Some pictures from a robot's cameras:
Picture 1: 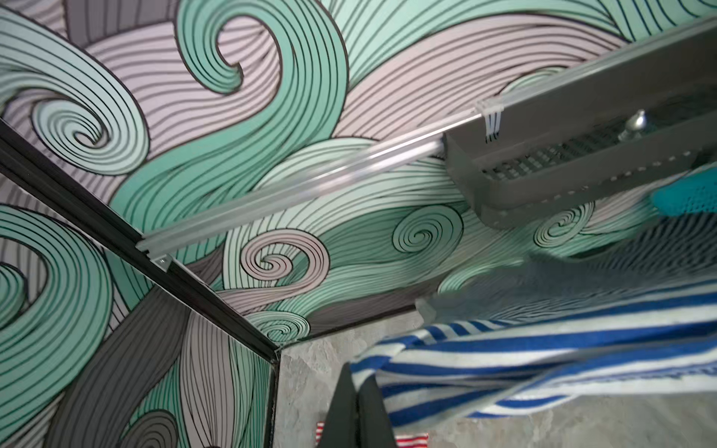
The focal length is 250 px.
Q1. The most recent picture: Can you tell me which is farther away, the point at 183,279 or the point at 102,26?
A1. the point at 183,279

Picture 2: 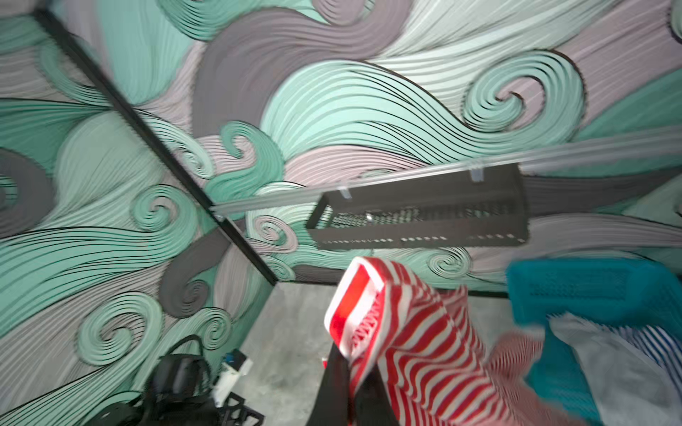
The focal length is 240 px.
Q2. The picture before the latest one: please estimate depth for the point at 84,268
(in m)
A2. 0.336 m

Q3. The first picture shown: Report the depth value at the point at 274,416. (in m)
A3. 0.541 m

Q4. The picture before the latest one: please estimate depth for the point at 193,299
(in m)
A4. 0.478 m

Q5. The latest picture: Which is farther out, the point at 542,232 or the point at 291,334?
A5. the point at 291,334

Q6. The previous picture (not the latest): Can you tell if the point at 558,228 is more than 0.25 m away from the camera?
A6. yes

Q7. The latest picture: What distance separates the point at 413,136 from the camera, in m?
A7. 0.478 m

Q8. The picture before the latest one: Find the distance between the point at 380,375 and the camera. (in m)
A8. 0.089 m

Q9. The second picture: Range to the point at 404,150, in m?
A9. 0.501 m

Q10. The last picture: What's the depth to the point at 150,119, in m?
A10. 0.680 m

